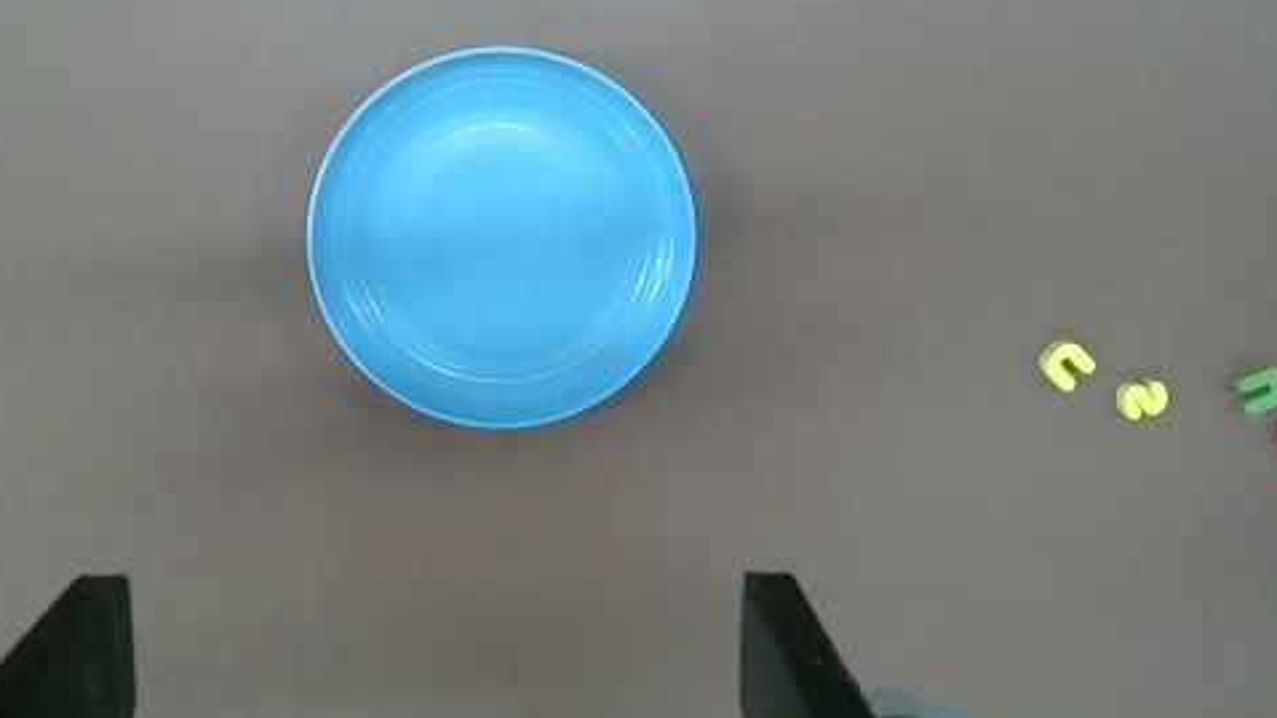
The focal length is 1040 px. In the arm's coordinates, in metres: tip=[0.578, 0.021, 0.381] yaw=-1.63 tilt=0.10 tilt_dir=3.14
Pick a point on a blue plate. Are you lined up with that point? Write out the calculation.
Blue plate: at (500, 214)
Spot straight below the gripper: (480, 187)
Gap right in the picture ≈ 0.010 m
Gap up in the picture ≈ -0.014 m
Picture right, in the arm's axes = (cos(yaw), sin(yaw)) = (cos(-1.63), sin(-1.63)) = (-0.059, -0.998)
Picture up, in the arm's axes = (-sin(yaw), cos(yaw)) = (0.998, -0.059)
Move = gap right × picture right + gap up × picture up = 0.010 × (-0.059, -0.998) + (-0.014) × (0.998, -0.059) = (-0.015, -0.009) m
Goal = tip + move = (0.578, 0.021) + (-0.015, -0.009) = (0.563, 0.012) m
Length of the move = √((-0.015)² + (-0.009)²) = 0.017 m
Lined up (within 0.02 m)? 0.017 < 0.02, so yes
